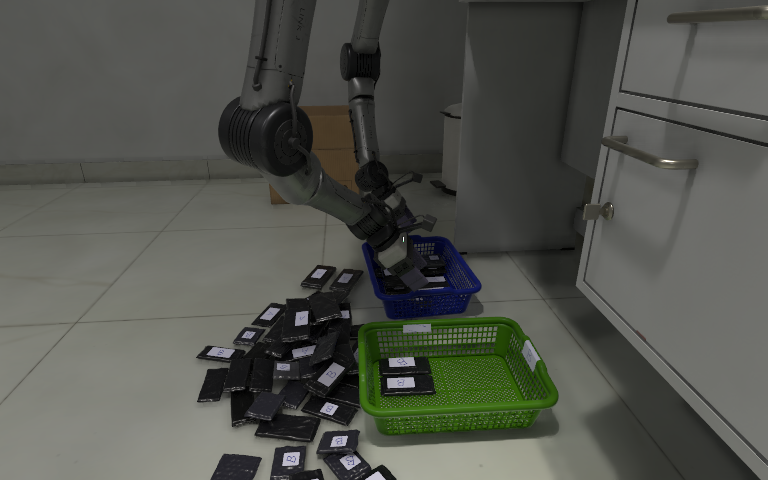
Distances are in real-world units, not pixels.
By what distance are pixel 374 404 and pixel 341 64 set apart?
0.920 metres

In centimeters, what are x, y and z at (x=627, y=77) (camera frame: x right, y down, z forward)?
(29.1, -19.4, 55.3)

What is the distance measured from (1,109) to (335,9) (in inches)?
63.21

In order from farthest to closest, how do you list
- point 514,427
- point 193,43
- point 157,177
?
point 157,177 → point 193,43 → point 514,427

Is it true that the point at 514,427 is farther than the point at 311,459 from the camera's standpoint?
Yes

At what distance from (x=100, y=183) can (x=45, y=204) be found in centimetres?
31.9

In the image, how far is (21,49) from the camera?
204.0cm

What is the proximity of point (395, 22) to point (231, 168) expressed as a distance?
1.057 metres

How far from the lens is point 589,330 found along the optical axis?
110.8 cm

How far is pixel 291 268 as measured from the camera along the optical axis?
4.649 ft

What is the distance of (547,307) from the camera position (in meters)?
1.204

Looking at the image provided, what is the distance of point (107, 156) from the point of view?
225.2cm

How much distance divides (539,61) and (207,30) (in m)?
1.523

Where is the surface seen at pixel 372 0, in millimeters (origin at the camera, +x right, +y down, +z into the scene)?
(-28, -576, 1111)

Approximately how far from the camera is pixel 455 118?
76.08 inches

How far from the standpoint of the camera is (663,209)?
49.9 centimetres

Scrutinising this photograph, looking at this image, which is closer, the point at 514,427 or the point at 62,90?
the point at 514,427

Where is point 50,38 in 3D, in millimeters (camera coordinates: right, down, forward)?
(-1467, -887, 2032)

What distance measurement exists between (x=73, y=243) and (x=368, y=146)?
112.0 cm

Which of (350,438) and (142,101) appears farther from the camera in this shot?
(142,101)

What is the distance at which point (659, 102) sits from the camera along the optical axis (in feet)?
1.631

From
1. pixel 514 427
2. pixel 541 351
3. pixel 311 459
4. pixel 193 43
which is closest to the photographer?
pixel 311 459

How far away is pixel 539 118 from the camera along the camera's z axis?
134.5cm
